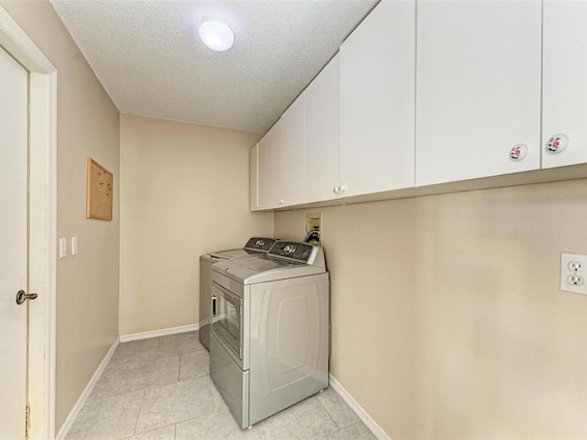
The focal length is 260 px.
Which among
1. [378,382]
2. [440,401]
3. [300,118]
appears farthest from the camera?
[300,118]

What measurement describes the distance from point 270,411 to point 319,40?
242cm

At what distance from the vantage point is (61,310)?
1.56 metres

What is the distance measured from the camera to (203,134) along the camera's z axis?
318 centimetres

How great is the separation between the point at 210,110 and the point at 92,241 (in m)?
1.64

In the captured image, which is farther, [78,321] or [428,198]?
[78,321]

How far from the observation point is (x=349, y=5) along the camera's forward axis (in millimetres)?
1378

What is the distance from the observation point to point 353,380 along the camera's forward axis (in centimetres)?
184

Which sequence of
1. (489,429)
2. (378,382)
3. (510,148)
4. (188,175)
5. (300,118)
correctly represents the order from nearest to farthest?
(510,148) < (489,429) < (378,382) < (300,118) < (188,175)

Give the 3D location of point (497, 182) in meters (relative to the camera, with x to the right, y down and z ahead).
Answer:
(0.73, -0.13, 0.91)

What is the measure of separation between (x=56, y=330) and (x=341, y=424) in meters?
1.79

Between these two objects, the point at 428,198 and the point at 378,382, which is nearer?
the point at 428,198

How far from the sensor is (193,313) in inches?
124

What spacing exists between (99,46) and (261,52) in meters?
1.07

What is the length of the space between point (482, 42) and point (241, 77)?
5.76 ft

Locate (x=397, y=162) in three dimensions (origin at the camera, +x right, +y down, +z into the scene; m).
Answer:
(0.44, -0.24, 1.08)

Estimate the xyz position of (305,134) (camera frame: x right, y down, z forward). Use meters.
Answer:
(0.09, -0.62, 1.87)

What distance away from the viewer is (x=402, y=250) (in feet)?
4.76

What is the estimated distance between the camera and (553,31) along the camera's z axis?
24.4 inches

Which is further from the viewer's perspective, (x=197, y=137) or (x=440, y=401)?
(x=197, y=137)

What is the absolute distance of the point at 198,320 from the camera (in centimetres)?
317

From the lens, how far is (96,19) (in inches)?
60.2

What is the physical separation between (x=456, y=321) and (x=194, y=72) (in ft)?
7.79
